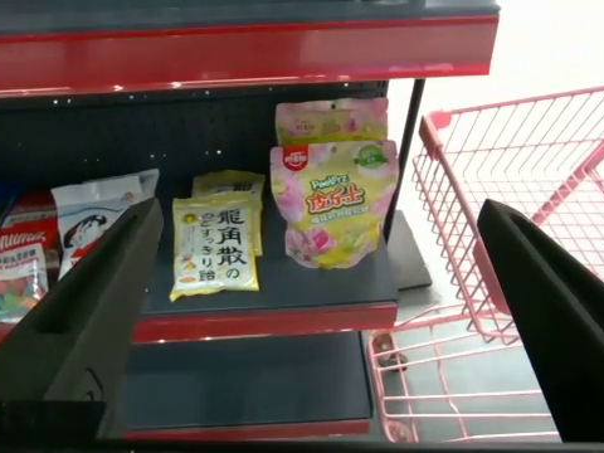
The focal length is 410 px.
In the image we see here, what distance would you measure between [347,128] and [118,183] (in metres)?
0.382

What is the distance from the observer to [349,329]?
24.58 inches

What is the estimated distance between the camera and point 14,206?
2.320 ft

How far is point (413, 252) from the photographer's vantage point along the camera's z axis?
1268 millimetres

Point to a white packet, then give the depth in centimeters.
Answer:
(101,215), 64.5 centimeters

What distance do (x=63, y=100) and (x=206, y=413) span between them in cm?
68.1

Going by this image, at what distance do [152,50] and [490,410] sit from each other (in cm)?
110.5

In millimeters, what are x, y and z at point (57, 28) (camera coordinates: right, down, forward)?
(-162, -131, 263)

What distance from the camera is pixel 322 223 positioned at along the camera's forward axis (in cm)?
58.1

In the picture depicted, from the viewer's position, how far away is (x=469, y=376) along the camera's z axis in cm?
110.1

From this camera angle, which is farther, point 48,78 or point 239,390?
point 239,390

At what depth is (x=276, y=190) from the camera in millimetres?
551

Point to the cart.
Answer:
(540, 164)

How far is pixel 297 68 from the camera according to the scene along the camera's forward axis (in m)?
0.285

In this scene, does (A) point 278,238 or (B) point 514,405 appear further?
(B) point 514,405

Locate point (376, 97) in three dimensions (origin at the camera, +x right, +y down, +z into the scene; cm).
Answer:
(11.8, -20.8, 67.0)

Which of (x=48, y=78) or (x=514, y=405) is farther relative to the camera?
(x=514, y=405)

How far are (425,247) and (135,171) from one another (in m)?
0.898

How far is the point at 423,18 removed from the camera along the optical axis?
0.922 ft
